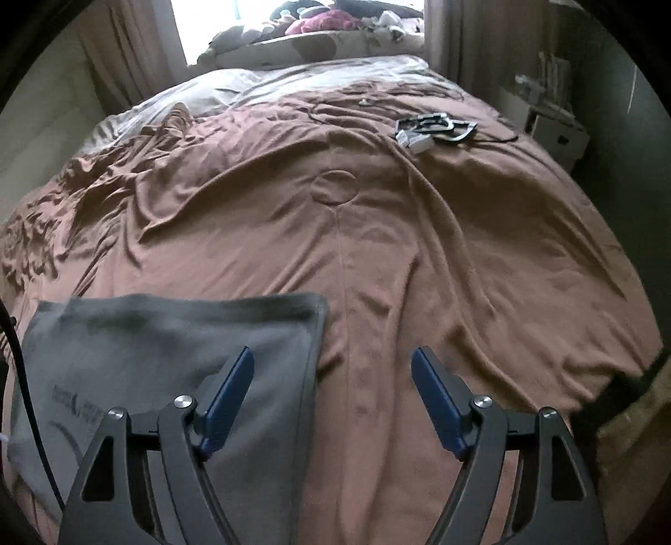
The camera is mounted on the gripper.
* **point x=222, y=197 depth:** 34.9 cm
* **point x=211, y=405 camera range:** 7.7 cm
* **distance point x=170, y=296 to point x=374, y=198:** 27.8 cm
